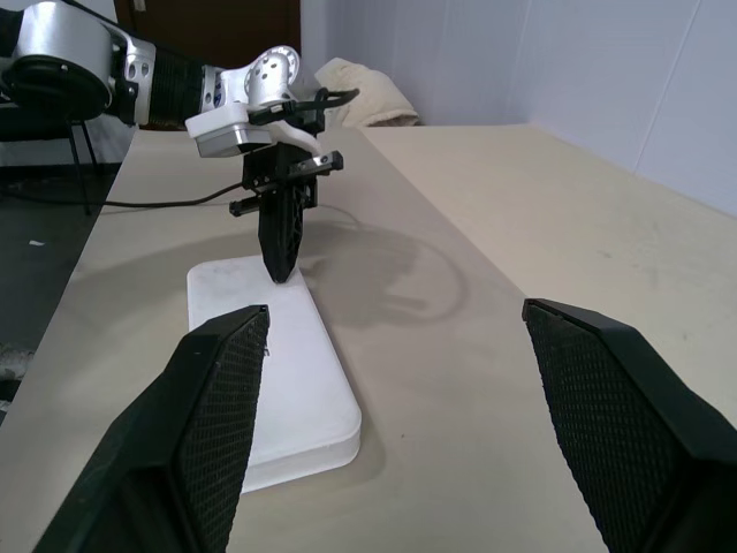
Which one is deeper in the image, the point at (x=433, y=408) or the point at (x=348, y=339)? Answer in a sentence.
For the point at (x=348, y=339) versus the point at (x=433, y=408), the deeper object is the point at (x=348, y=339).

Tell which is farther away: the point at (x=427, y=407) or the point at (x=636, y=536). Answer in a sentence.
Comparing the point at (x=427, y=407) with the point at (x=636, y=536), the object at greater depth is the point at (x=427, y=407).

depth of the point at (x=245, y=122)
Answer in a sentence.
Seen from the camera, the point at (x=245, y=122) lies at a depth of 28.9 centimetres.

